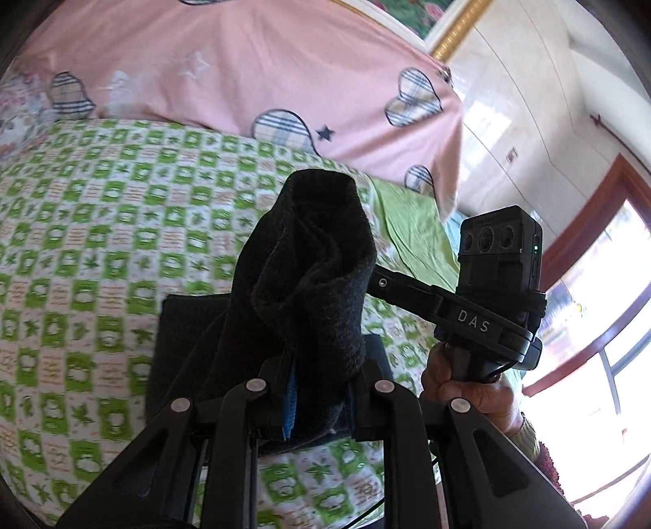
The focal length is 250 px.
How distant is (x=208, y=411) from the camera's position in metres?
0.070

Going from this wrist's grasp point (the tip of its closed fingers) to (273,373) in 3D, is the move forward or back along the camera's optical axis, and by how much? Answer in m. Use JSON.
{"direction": "back", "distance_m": 0.042}

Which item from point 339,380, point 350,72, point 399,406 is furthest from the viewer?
point 350,72

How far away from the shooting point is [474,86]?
0.661 m

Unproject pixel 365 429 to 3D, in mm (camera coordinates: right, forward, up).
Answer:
(14, 67, -49)

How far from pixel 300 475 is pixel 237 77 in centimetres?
65.3

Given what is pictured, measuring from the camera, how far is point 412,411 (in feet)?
0.219

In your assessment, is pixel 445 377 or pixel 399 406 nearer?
pixel 399 406

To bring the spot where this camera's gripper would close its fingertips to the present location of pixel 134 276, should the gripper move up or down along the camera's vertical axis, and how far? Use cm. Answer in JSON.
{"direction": "up", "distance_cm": 3.0}

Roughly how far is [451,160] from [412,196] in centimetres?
20.5

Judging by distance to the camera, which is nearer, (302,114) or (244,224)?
(244,224)

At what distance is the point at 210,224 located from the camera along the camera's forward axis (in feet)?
1.231

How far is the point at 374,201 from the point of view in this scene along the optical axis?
1.974 ft

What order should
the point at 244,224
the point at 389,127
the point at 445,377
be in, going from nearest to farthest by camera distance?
the point at 445,377
the point at 244,224
the point at 389,127

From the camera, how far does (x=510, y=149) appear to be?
3.173 ft

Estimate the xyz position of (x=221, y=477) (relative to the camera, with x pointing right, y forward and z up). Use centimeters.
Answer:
(-2.4, 4.1, -4.8)

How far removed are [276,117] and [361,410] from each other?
58.8cm

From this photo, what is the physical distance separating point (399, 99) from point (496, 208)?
1229mm

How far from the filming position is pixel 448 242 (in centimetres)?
69.9

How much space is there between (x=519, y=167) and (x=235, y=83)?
1602mm

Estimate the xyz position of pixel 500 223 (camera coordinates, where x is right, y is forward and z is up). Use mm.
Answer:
(138, 153, 38)

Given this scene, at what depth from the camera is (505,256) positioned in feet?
0.471

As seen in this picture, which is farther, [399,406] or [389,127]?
[389,127]

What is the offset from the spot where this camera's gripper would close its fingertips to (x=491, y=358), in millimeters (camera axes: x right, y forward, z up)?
(116, 2, -23)

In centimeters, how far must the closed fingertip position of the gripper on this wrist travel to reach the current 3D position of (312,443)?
17.0

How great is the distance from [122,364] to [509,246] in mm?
366

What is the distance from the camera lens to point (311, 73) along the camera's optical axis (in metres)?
0.427
